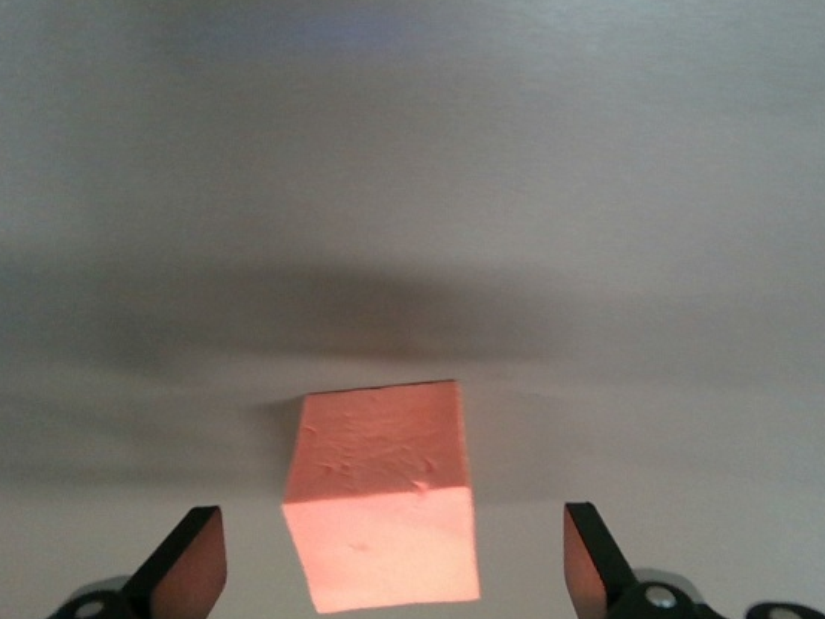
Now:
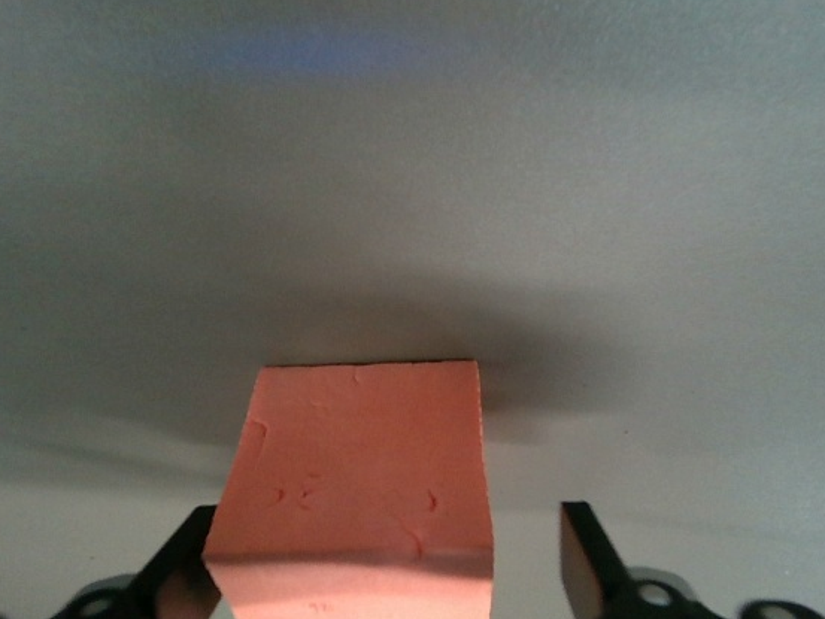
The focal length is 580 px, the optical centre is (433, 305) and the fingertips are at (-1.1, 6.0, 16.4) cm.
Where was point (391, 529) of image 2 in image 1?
[402, 484]
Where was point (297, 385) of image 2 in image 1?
[333, 404]
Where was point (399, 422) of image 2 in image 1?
[403, 420]
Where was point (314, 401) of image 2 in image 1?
[346, 413]
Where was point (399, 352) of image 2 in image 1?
[399, 375]
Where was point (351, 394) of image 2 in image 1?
[371, 407]
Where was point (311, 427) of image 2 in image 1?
[345, 429]
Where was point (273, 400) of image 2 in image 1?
[318, 414]
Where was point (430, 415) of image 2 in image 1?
[425, 414]
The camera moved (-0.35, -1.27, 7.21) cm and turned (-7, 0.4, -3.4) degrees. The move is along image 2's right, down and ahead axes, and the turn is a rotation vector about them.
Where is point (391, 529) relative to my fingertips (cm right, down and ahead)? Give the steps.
In image 1: (402, 484)
Lens distortion: small
Corrected for the turn = (402, 484) rotated by (7, -0.4, 3.4) degrees = (391, 407)
Shift in y = 407 - 529 = -122 px
Pixels from centre = 407 - 305 = 102 px
Depth = (focal length * move down - pixels from centre * move ahead) / shift = (580 * (-1.27) - 102 * 7.21) / (-122) = (-736.6 - 735.42) / (-122) = -1472.02 / (-122) = 12.1 cm
Right of the camera = (x - centre x) * depth / focal length = (391 - 433) * 12.1 / 580 = -0.9 cm
Down from the camera = (y - centre y) * depth / focal length = (529 - 305) * 12.1 / 580 = 4.7 cm
From the fingertips = (right, down, depth) - fingertips = (-0.9, 4.7, 12.1) - (-1.1, 6.0, 16.4) = (0.2, -1.3, -4.3) cm
Between the fingers? maybe
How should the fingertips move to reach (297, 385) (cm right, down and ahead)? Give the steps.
In image 1: (333, 404)
Lens distortion: small
Corrected for the turn = (333, 404) rotated by (7, -0.4, 3.4) degrees = (327, 326)
Shift in y = 326 - 385 = -59 px
Pixels from centre = 326 - 305 = 21 px
Depth = (focal length * move down - pixels from centre * move ahead) / shift = (580 * (-1.27) - 21 * 7.21) / (-59) = (-736.6 - 151.41) / (-59) = -888.01 / (-59) = 15.1 cm
Right of the camera = (x - centre x) * depth / focal length = (297 - 433) * 15.1 / 580 = -3.5 cm
Down from the camera = (y - centre y) * depth / focal length = (385 - 305) * 15.1 / 580 = 2.1 cm
From the fingertips = (right, down, depth) - fingertips = (-3.5, 2.1, 15.1) - (-1.1, 6.0, 16.4) = (-2.4, -3.9, -1.3) cm
Between the fingers? no
